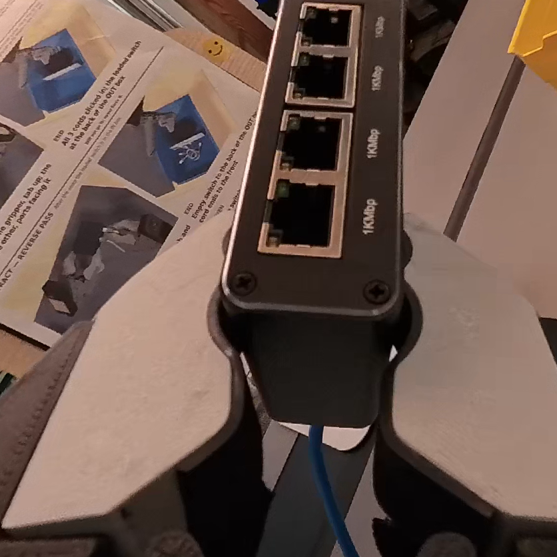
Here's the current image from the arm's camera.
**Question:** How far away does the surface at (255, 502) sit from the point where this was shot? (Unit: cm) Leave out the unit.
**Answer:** 58.0

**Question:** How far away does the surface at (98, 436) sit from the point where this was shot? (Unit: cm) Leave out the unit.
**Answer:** 7.6

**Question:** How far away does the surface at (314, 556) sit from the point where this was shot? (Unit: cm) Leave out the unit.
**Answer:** 48.6

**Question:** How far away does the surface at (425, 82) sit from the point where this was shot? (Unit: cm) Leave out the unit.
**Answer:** 217.2

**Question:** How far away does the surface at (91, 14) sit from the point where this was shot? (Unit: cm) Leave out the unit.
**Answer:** 48.5

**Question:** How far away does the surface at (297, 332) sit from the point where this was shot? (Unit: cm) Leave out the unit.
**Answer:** 8.9

